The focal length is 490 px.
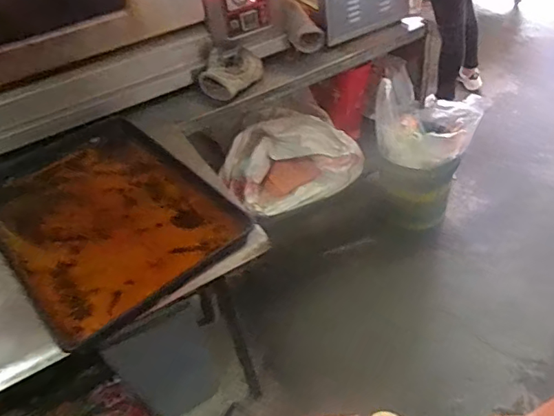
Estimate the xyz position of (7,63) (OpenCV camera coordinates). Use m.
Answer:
(-0.671, -0.361, 1.306)

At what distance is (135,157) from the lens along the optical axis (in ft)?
4.194

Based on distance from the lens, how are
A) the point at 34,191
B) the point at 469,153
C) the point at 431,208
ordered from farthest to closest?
the point at 469,153, the point at 431,208, the point at 34,191

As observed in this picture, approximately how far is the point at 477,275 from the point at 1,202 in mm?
1595

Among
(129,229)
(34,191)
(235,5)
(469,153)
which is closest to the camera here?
(129,229)

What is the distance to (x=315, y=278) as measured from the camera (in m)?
1.949

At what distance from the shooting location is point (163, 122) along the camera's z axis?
1.423 metres

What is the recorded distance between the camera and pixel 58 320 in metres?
0.911

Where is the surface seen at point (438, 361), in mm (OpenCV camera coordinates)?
(642, 607, 1866)

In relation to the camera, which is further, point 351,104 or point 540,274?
point 351,104

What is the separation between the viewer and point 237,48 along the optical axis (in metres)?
1.560

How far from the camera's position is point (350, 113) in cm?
200.3

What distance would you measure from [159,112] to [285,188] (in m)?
0.608

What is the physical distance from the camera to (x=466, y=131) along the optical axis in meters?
1.621

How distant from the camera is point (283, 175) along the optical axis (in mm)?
1886

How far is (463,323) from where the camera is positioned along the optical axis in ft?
6.095

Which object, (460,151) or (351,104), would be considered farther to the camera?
(351,104)

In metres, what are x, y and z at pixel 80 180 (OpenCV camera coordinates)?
(-0.465, -0.065, 1.219)

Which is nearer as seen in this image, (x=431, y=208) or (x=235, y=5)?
(x=235, y=5)

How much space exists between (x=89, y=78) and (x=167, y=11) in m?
0.290

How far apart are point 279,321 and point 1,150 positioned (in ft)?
3.693

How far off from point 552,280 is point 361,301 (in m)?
0.726

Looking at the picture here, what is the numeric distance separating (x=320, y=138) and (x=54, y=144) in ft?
2.949
